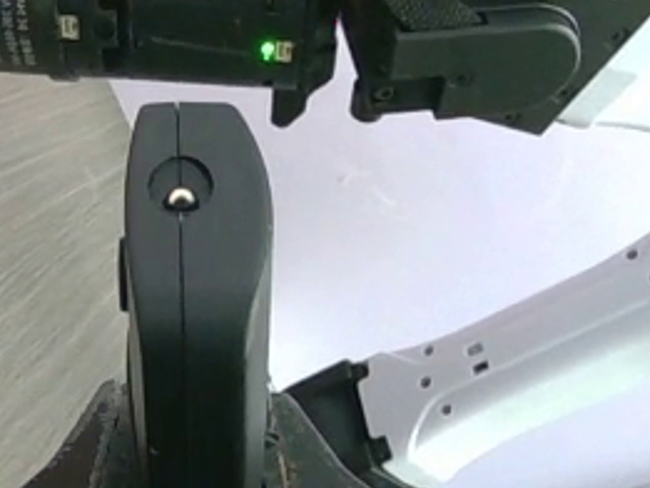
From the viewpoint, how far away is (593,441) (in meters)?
0.870

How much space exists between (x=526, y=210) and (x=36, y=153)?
16.64 inches

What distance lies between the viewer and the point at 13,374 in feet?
1.519

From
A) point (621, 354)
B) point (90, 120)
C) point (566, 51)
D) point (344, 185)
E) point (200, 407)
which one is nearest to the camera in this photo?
point (200, 407)

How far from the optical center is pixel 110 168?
2.291 ft

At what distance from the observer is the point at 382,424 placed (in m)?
0.507

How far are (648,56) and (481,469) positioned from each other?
645mm

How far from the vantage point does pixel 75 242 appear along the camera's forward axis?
592 mm

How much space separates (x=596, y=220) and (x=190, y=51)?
623mm

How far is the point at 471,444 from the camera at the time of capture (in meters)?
0.504

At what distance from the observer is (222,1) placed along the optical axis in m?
0.255

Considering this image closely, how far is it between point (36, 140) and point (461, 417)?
0.303 meters

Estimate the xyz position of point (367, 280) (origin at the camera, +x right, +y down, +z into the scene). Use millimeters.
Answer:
(35, 32, 857)

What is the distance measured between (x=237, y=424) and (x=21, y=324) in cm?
42.6

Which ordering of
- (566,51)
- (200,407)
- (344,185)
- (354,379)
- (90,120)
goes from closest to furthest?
(200,407)
(566,51)
(354,379)
(90,120)
(344,185)

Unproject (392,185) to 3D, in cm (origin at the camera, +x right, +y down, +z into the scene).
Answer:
(5.4, -4.8, 83.2)

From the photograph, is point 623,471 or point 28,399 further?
point 623,471

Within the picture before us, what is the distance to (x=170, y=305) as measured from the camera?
3.37 inches

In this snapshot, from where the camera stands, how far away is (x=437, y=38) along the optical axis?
0.253 metres

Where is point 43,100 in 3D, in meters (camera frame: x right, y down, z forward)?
(-0.184, -0.093, 0.627)

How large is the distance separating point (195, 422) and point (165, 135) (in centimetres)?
2.7

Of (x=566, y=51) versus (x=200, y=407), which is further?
(x=566, y=51)
